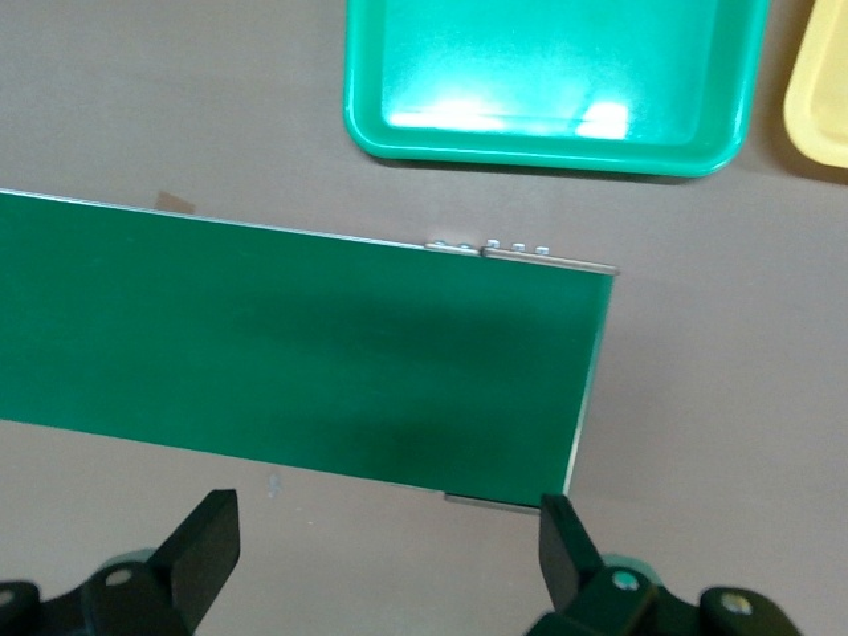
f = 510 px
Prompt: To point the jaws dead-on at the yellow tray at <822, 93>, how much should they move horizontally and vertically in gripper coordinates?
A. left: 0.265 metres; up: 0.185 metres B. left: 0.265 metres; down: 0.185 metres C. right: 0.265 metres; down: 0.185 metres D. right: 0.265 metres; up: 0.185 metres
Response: D

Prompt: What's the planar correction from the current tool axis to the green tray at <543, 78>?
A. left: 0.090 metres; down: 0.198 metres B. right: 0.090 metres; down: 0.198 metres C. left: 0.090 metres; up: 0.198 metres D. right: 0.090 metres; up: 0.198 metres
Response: D

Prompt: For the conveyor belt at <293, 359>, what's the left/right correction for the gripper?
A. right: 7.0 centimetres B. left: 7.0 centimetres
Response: B

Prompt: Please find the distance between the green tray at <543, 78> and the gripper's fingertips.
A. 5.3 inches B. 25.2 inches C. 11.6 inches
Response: C

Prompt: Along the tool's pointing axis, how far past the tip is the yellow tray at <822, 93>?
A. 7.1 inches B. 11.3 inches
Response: A

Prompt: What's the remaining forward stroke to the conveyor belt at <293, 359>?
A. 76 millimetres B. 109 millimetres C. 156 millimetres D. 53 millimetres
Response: C

